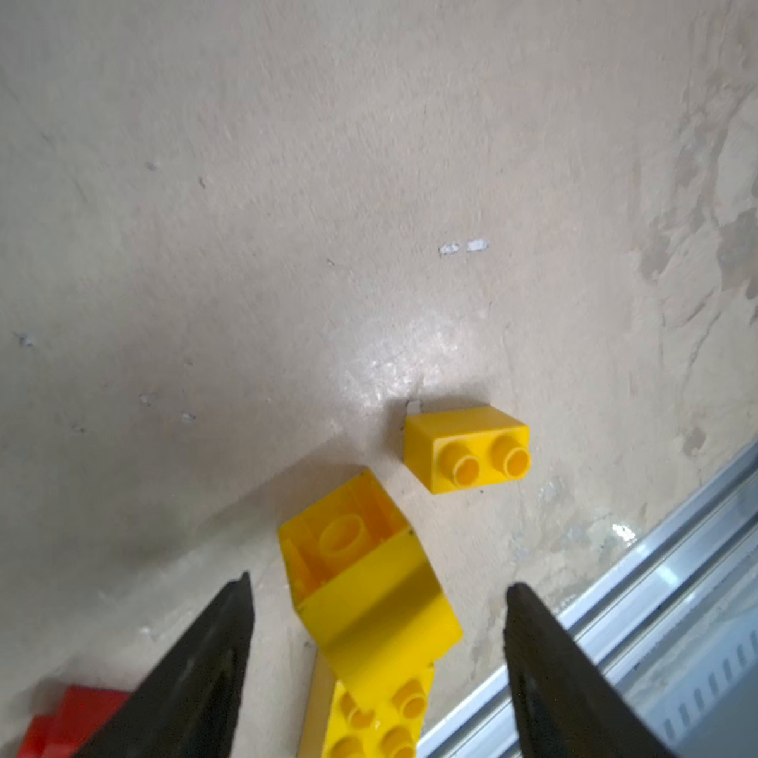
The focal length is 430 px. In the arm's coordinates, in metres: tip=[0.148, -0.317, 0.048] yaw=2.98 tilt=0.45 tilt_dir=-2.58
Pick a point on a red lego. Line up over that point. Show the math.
Red lego: at (57, 733)
Where the gripper would land: (367, 593)
Offset right in the picture ~ -0.071 m
Offset up in the picture ~ -0.032 m
Picture right, in the arm's axes = (cos(yaw), sin(yaw)) = (cos(2.98), sin(2.98)) = (-0.987, 0.161)
Picture up, in the arm's axes = (-sin(yaw), cos(yaw)) = (-0.161, -0.987)
Move = offset right * picture right + offset up * picture up = -0.071 * (-0.987, 0.161) + (-0.032) * (-0.161, -0.987) = (0.075, 0.020) m
Target = tip + move = (0.148, -0.317) + (0.075, 0.020) = (0.223, -0.297) m
Length of the move = sqrt(0.075**2 + 0.020**2) = 0.078 m
Lined up already (within 0.02 m)? 0.078 >= 0.02, so no
